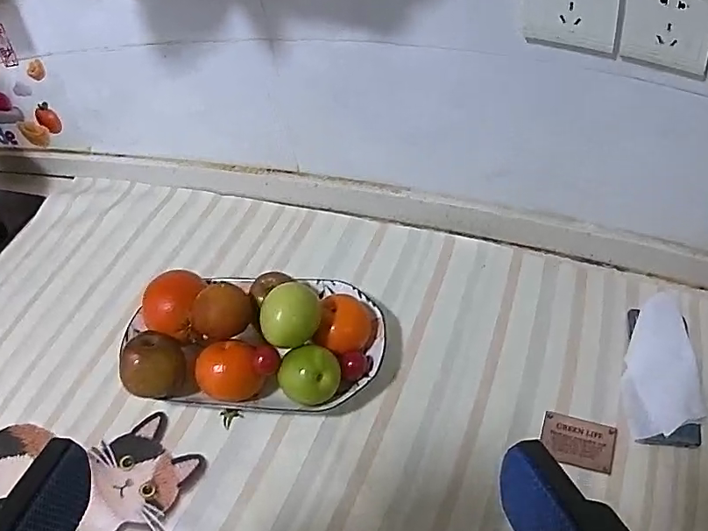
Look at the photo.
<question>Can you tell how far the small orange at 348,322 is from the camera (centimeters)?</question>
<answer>49.3 cm.</answer>
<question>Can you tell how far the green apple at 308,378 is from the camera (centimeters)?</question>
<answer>45.7 cm.</answer>
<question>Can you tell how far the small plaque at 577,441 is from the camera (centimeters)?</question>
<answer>42.7 cm.</answer>
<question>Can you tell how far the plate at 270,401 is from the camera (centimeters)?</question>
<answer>50.1 cm.</answer>
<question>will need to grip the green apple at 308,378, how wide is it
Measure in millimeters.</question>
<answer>52 mm.</answer>
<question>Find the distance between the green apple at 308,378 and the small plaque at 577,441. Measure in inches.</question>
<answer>9.9 in.</answer>
